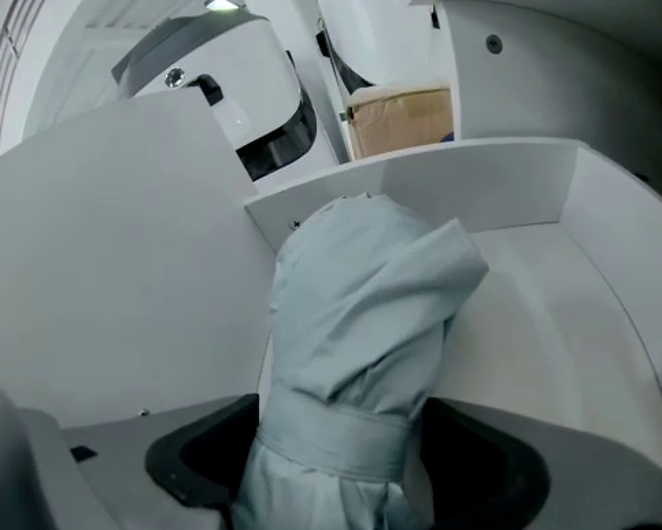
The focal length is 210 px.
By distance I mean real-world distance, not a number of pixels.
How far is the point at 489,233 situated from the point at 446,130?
0.146 meters

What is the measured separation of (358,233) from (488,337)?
0.329ft

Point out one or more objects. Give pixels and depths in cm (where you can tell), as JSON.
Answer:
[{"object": "umbrella", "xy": [359, 306], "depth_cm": 6.0}, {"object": "white drawer", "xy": [611, 295]}]

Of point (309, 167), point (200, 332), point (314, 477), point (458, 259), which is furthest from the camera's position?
point (309, 167)

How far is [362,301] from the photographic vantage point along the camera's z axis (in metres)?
0.060

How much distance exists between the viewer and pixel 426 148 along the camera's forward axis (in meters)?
0.126

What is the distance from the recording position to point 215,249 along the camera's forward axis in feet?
0.419

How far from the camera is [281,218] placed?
0.550 feet

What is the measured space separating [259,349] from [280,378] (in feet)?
0.300

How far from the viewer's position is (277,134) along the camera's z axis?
0.489 metres

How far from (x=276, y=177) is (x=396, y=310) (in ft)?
1.867

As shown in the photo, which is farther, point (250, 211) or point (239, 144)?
point (239, 144)

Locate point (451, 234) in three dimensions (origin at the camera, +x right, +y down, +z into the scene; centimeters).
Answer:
(4.2, -1.2, 6.7)

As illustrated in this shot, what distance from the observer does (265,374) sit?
13.4cm

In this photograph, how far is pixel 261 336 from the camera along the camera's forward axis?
0.482 feet

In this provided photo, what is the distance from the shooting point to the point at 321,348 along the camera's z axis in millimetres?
58

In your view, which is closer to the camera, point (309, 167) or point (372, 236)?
point (372, 236)

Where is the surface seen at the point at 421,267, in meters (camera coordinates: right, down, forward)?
(0.028, 0.000, 0.061)
